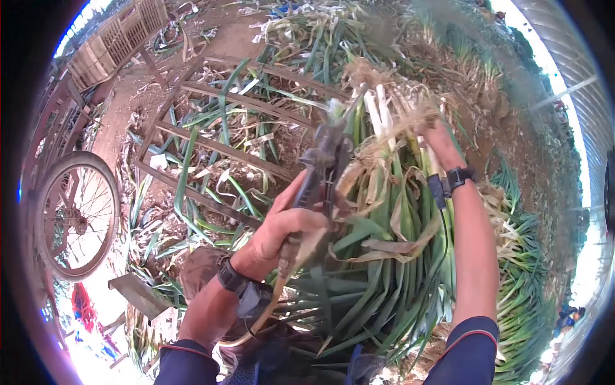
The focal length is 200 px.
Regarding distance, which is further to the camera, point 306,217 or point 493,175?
point 493,175

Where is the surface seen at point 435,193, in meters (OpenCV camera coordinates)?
(0.226, -0.004, 0.341)

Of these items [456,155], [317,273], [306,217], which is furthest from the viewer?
[317,273]

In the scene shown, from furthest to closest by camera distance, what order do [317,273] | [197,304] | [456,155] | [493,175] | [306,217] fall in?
[493,175] > [317,273] > [456,155] > [197,304] > [306,217]

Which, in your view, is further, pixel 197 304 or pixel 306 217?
pixel 197 304

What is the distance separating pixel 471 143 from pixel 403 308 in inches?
55.49

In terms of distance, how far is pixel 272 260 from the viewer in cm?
24.7

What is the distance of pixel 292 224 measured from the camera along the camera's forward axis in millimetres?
207

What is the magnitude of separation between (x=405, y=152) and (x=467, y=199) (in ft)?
1.14

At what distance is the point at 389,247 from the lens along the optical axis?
402mm

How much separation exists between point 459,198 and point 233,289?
0.39 metres

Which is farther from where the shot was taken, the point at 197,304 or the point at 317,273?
the point at 317,273

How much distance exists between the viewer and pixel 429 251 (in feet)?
1.63

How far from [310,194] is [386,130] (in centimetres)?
39.6

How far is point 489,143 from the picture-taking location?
1.23m

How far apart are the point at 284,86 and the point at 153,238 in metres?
1.06

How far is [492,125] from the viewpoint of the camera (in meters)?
1.24

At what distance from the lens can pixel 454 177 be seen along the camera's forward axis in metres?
0.30

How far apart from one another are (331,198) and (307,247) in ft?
0.34

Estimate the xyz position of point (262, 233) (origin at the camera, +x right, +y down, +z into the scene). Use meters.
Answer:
(-0.067, 0.043, 0.215)

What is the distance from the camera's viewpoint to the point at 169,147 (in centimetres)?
80.8

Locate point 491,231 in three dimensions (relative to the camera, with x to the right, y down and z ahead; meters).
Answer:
(0.263, 0.056, 0.216)

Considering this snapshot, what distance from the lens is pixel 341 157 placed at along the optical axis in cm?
24.8
